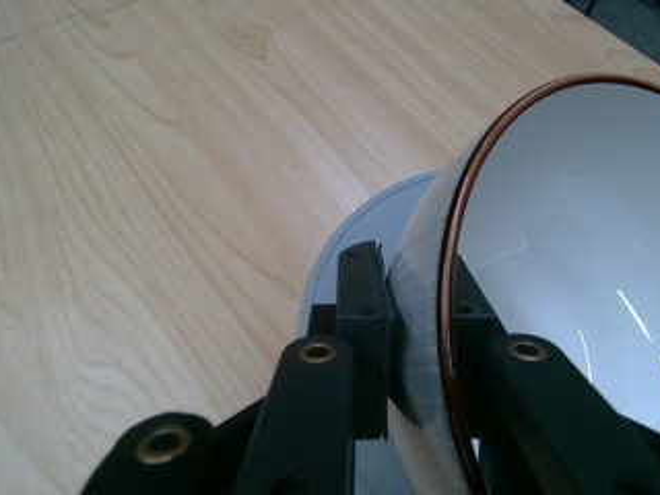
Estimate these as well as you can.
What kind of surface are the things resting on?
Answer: A light wood-grain tabletop.
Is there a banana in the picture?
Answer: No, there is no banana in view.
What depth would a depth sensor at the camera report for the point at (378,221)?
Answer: Around 0.197 metres.
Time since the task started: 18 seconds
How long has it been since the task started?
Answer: It has been 18 seconds since the task started.
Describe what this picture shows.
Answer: A black gripper is holding the edge of a white, brown-rimmed bowl-like dish, with a round grey-blue flat object beneath it on a wooden table.
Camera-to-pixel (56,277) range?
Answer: Roughly 0.196 metres.
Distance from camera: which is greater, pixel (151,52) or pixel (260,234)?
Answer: Looks like pixel (151,52).
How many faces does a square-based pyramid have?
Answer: A square-based pyramid has five faces.
